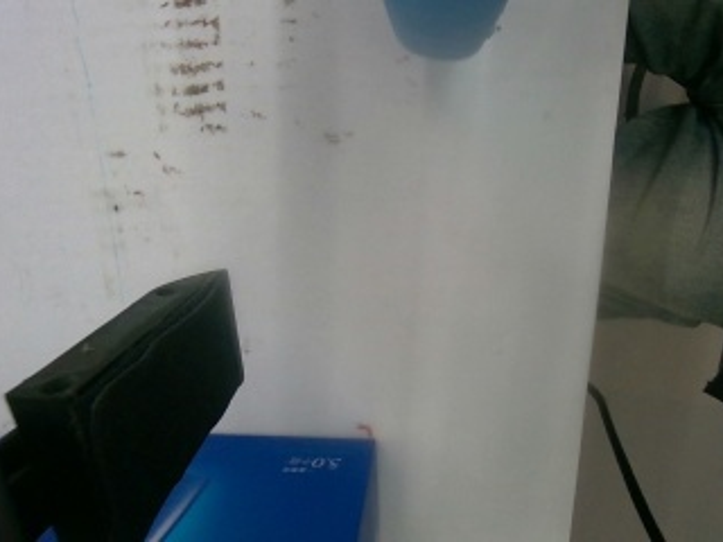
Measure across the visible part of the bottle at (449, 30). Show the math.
Actual span ≈ 5.4 cm
Edge pixels: (394, 30), (493, 30)
Span in pixels = 493 − 394 = 99 px
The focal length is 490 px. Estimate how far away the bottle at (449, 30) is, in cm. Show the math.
Depth = focal length × actual span ÷ span in pixels = 490 × 5.4 ÷ 99 = 26.7 cm
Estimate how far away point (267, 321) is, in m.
0.308
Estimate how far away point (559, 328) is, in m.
0.309
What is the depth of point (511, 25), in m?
0.267
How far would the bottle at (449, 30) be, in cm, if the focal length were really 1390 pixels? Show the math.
Depth = focal length × actual span ÷ span in pixels = 1390 × 5.4 ÷ 99 = 75.8 cm
